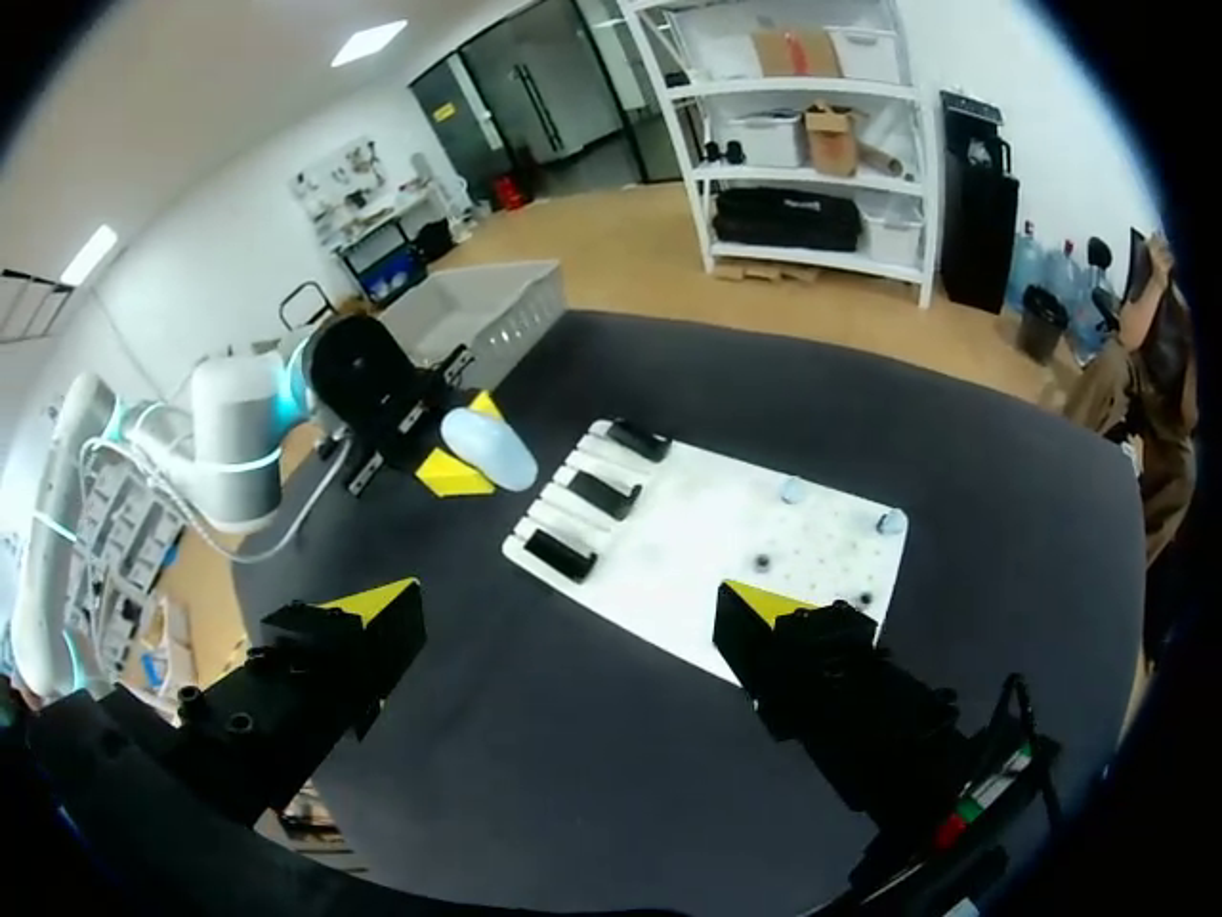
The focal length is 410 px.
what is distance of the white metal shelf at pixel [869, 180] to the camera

102.2 cm

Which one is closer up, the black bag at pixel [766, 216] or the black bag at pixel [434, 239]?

the black bag at pixel [766, 216]

